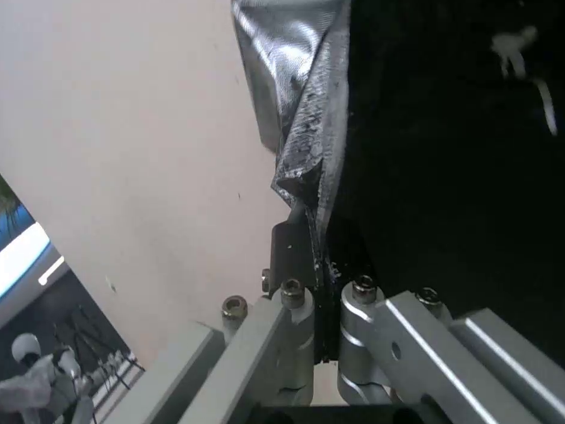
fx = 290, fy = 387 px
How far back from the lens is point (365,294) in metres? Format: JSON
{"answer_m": 0.095}
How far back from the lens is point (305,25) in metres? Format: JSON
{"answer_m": 0.114}
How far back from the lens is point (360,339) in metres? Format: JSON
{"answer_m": 0.095}
